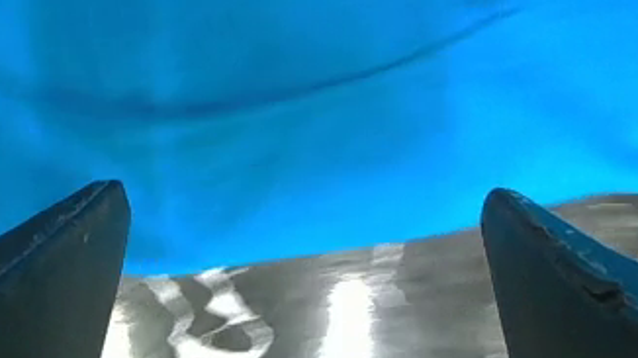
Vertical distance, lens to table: 17.6 cm
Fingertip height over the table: 5.2 cm
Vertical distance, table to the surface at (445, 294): 0.0 cm
